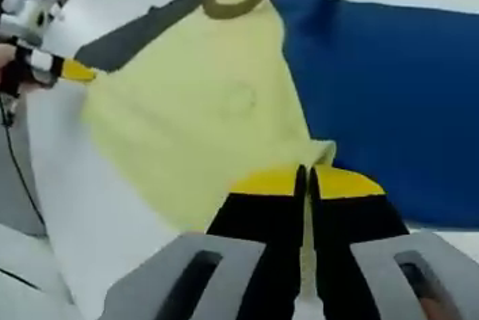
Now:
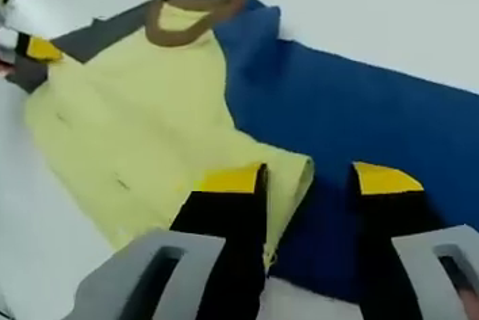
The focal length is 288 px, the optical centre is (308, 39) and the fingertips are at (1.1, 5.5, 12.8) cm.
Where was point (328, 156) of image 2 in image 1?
[382, 102]
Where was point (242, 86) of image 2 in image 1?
[300, 42]
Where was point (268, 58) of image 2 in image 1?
[321, 16]
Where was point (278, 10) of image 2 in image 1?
out of view
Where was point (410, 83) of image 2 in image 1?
[453, 18]
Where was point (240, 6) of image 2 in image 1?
out of view
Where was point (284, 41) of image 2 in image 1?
[332, 0]
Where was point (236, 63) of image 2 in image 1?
[293, 23]
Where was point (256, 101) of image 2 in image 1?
[313, 55]
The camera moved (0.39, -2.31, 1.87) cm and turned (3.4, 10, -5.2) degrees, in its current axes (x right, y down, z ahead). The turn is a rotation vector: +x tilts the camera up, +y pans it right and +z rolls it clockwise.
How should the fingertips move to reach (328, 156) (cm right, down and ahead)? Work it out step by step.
Match in image 1: (382, 102)
Lens distortion: too large to triangulate
Depth by eye ≈ 14.2 cm
Right of the camera ≈ 1.0 cm
Down from the camera ≈ 6.1 cm
From the fingertips = (right, down, depth) - fingertips = (1.0, 6.1, 14.2) - (1.1, 5.5, 12.8) = (-0.1, 0.6, 1.4) cm
Between the fingers? maybe
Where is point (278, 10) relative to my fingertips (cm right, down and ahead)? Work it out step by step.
Match in image 1: out of view, so can't triangulate
Depth by eye ≈ 22.0 cm
Right of the camera = (x - centre x) · depth / focal length = (278 - 308) · 22.0 / 288 = -2.3 cm
Down from the camera = (y - centre y) · depth / focal length = (10 - 39) · 22.0 / 288 = -2.2 cm
From the fingertips = (right, down, depth) - fingertips = (-2.3, -2.2, 22.0) - (1.1, 5.5, 12.8) = (-3.4, -7.7, 9.2) cm
Between the fingers? no
